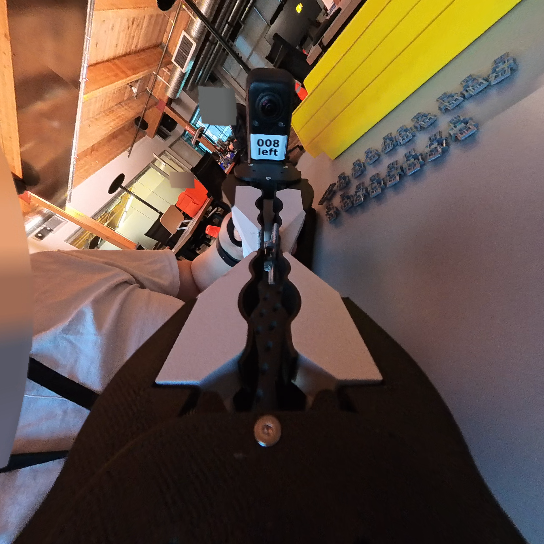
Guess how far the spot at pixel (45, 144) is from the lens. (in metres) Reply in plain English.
In camera coordinates, the spot at pixel (45, 144) has a depth of 3.271 metres.
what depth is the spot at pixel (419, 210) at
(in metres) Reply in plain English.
The camera sees the spot at pixel (419, 210) at a depth of 0.192 metres.
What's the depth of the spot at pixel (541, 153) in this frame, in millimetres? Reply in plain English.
The depth of the spot at pixel (541, 153) is 143 millimetres.
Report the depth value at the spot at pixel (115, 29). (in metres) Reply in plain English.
The z-distance from the camera to the spot at pixel (115, 29) is 3.729 metres.
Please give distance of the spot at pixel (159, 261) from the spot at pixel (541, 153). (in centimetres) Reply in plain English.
Between the spot at pixel (159, 261) and the spot at pixel (541, 153), the distance is 46.6 centimetres.
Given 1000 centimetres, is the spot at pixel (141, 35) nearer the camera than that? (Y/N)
Y
